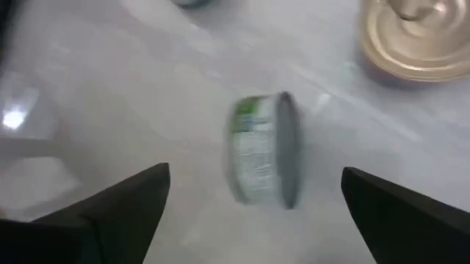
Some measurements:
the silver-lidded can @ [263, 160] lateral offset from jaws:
0.6 cm to the right.
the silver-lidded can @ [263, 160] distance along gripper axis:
3.4 cm.
